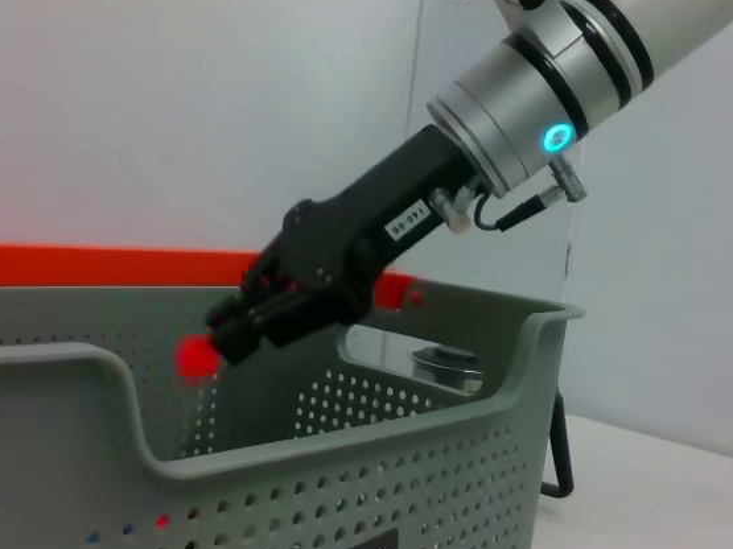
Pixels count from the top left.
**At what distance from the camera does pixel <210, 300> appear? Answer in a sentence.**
Pixel <210, 300> appears at a camera distance of 52.9 centimetres.

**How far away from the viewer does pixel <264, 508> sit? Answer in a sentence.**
From the look of it, pixel <264, 508> is 25.3 centimetres from the camera.

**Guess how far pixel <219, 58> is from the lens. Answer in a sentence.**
The z-distance from the camera to pixel <219, 58> is 53.0 centimetres.

